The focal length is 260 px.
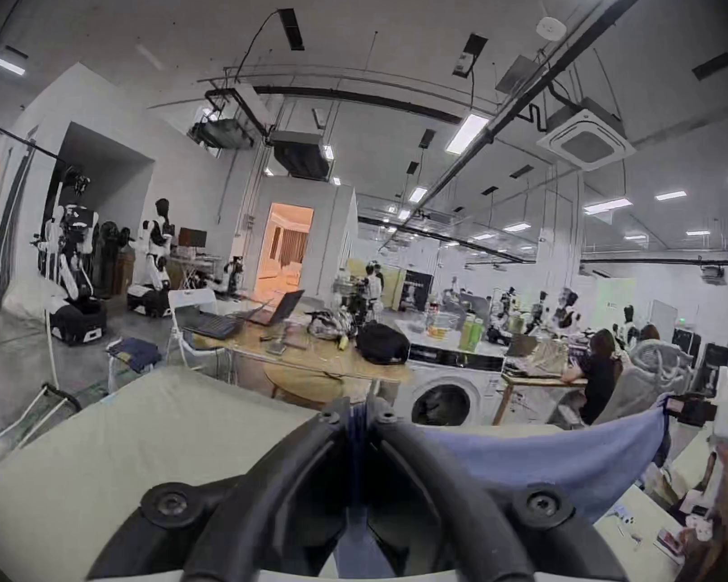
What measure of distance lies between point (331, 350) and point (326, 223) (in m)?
5.192

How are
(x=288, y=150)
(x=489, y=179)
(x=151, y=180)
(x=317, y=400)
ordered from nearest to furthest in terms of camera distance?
1. (x=317, y=400)
2. (x=151, y=180)
3. (x=288, y=150)
4. (x=489, y=179)

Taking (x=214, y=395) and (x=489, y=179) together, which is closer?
(x=214, y=395)

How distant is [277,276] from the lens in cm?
633.2

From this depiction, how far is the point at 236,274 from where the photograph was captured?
3.288 meters

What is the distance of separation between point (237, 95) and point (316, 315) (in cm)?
396.9

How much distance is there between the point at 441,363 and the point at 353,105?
6375 mm

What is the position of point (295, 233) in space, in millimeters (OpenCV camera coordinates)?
(-1738, -1453, 6247)

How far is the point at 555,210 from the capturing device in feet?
17.519

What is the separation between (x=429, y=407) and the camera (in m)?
1.311

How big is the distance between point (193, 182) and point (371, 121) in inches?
183.66

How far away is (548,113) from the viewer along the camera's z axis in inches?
95.50

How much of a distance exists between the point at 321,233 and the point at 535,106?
506.7 cm

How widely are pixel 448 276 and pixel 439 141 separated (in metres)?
4.185

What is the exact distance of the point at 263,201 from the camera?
5741 mm

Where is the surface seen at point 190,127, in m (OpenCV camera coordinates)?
(-3.707, -3.541, 3.923)

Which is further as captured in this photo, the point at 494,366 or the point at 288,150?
the point at 288,150

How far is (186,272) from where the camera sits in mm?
3632

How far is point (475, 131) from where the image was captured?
2.965m

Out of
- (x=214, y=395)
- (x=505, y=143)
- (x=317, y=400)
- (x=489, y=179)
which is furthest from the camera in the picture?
(x=489, y=179)

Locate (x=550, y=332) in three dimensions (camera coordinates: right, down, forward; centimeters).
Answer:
(346.6, 78.3, 392.5)

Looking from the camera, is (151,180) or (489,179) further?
(489,179)

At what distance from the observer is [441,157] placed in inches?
278.01
